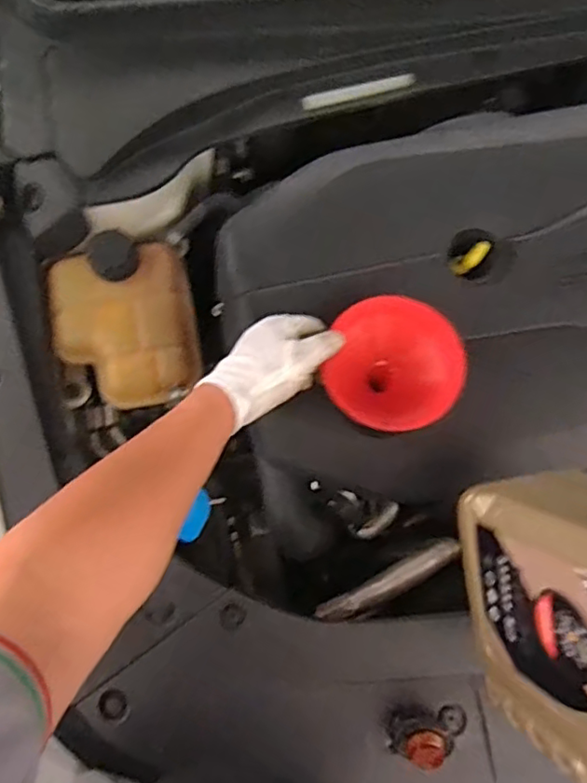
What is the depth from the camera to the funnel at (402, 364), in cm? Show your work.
Opposite edges: (318, 371), (467, 371)
Actual span across the line of sight: about 14.8 cm
Apparent span = 467 - 318 = 149 px
Focal length: about 600 px
Distance = focal length * actual span / apparent span = 600 * 14.8 / 149 = 59.6 cm
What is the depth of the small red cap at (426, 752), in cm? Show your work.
Opposite edges: (404, 749), (449, 749)
Actual span across the line of sight: about 4.3 cm
Apparent span = 449 - 404 = 45 px
Distance = focal length * actual span / apparent span = 600 * 4.3 / 45 = 57.3 cm
